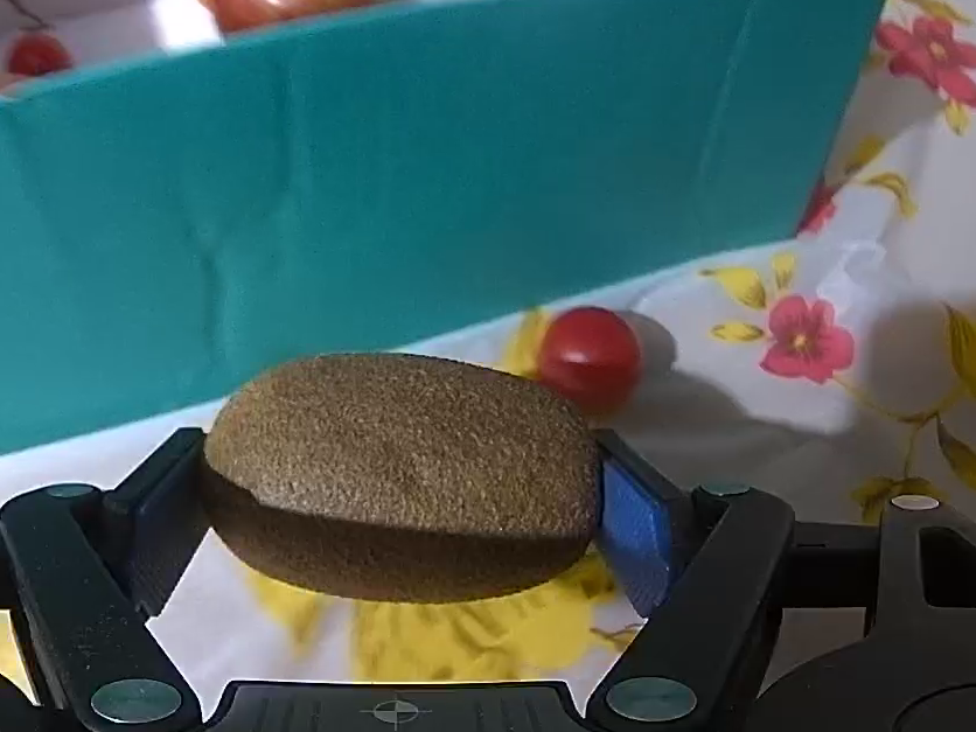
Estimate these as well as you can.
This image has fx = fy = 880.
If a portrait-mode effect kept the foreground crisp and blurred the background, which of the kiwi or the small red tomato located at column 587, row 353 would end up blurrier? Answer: the small red tomato
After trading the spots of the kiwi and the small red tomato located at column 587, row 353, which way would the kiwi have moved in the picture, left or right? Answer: right
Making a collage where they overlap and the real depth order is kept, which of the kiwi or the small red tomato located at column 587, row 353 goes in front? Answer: the kiwi
